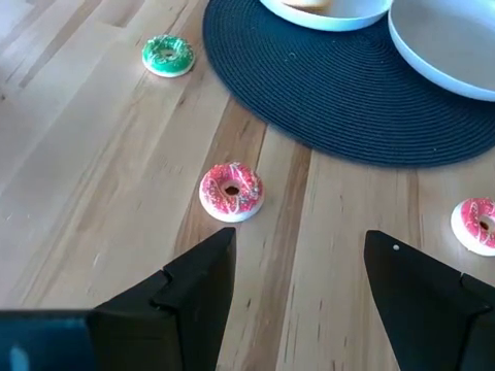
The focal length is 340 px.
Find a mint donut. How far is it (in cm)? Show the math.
Location: (168, 57)
Edges: (142, 56), (194, 56)
Apparent size = 194 - 142 = 52 px
Physical size: about 4.9 cm
Distance = focal length * physical size / apparent size = 340 * 4.9 / 52 = 32.0 cm
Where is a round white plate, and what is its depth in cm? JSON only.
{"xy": [471, 42], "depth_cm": 41.6}
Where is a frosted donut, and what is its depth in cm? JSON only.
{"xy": [483, 220], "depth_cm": 26.7}
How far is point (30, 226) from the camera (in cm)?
23.5
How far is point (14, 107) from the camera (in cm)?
28.7
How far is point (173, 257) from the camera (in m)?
0.238
